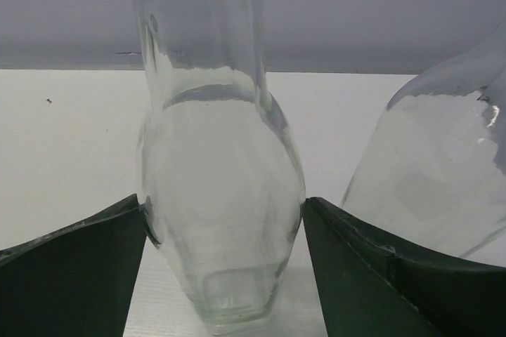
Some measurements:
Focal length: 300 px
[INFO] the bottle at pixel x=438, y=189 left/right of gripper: right
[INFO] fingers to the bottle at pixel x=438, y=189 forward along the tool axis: 99 millimeters
